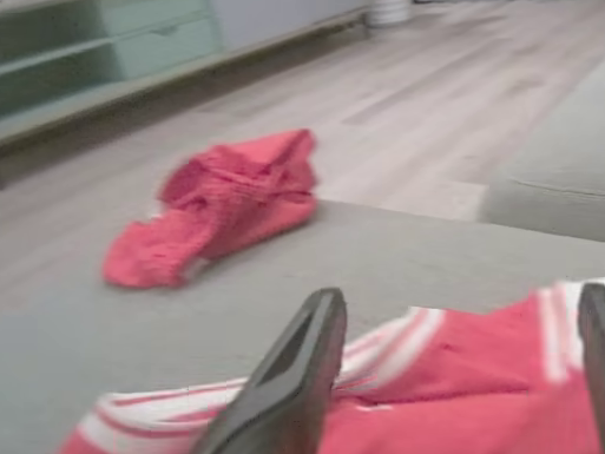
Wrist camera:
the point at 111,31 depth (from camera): 7 feet
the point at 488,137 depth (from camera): 5 feet
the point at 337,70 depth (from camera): 9 feet
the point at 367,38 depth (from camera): 11 feet
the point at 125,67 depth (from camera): 8 feet
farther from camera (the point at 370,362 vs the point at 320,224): The point at 320,224
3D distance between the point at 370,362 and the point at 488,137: 5 feet
